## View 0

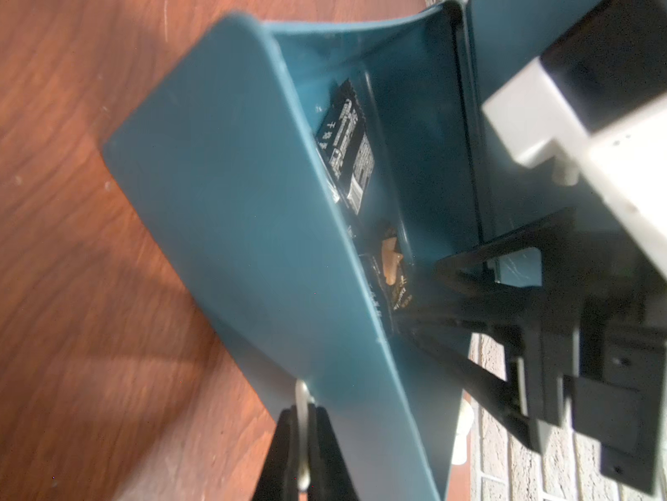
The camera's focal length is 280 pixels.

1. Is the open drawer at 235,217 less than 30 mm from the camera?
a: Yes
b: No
b
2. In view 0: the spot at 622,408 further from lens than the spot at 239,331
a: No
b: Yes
b
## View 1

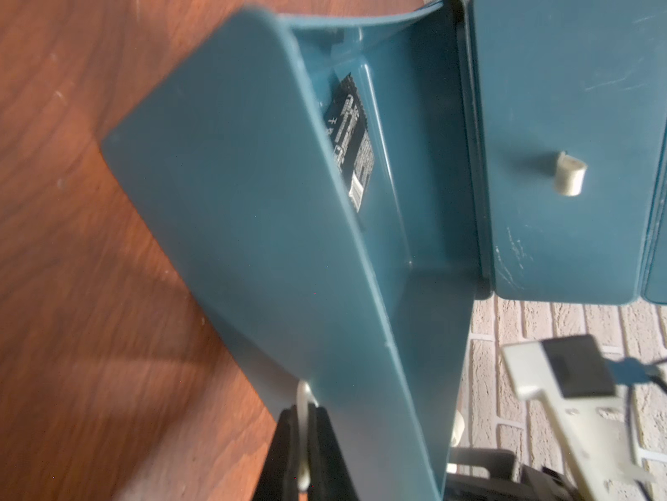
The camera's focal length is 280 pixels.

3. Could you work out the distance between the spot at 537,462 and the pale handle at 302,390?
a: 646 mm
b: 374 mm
a
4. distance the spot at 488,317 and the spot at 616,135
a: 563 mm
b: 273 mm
a
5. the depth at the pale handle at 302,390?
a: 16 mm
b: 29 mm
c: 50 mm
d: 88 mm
d
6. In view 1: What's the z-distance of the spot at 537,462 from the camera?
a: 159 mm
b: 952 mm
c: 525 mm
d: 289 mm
c
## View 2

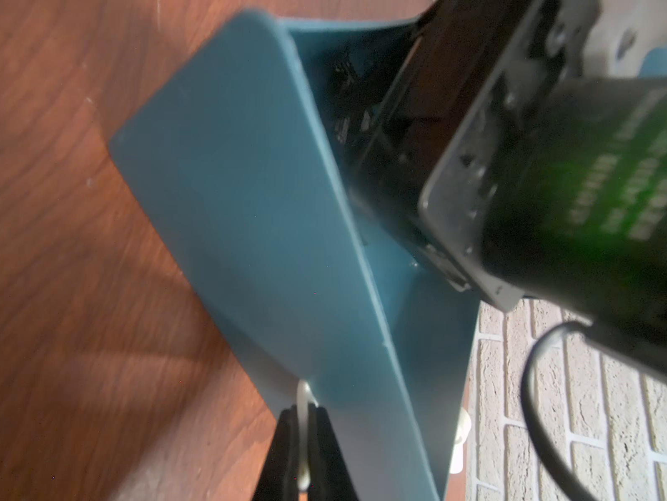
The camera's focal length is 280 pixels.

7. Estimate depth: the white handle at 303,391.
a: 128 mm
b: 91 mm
b
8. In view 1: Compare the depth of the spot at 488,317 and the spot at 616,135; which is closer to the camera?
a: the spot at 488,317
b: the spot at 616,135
b
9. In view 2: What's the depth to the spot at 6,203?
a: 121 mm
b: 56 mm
b
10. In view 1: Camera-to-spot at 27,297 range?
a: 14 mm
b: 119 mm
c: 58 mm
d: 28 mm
c
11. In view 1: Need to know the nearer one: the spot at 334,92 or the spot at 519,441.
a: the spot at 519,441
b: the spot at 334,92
b
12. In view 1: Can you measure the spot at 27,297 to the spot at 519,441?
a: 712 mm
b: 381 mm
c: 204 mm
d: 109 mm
a
